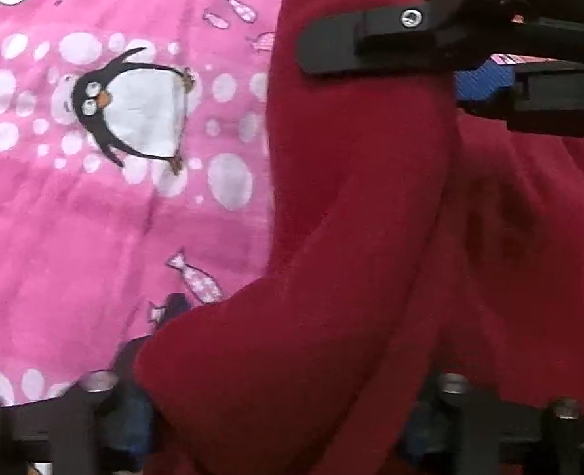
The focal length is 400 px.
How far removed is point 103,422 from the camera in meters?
0.075

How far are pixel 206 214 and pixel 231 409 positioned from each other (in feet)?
0.283

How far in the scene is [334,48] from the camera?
101mm

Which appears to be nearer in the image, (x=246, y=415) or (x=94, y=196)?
(x=246, y=415)

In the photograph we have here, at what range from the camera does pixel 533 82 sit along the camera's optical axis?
0.114 m

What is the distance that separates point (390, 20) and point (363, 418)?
9.4 cm

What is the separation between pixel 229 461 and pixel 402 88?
101mm

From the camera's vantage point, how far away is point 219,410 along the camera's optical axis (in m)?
0.081

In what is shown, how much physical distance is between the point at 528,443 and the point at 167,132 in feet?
0.511

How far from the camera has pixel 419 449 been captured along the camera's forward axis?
7.4cm

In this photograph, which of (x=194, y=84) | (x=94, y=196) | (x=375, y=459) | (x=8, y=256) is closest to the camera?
(x=375, y=459)

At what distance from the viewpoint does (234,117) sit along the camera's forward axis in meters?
0.161

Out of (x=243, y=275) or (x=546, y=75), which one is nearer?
(x=546, y=75)

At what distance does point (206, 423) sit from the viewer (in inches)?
3.23

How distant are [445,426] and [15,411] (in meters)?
0.097

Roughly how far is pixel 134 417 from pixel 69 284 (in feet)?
0.198

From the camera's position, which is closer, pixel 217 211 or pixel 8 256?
pixel 8 256

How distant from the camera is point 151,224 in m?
0.141

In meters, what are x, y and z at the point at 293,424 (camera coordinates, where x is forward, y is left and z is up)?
(0.082, -0.001, -0.041)

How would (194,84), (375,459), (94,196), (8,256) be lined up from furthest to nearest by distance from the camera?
(194,84), (94,196), (8,256), (375,459)

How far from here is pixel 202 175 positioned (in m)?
0.154

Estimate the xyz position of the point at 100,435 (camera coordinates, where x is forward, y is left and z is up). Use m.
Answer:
(0.070, 0.039, -0.042)

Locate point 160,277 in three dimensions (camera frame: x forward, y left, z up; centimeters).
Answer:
(13.7, 4.6, -1.4)
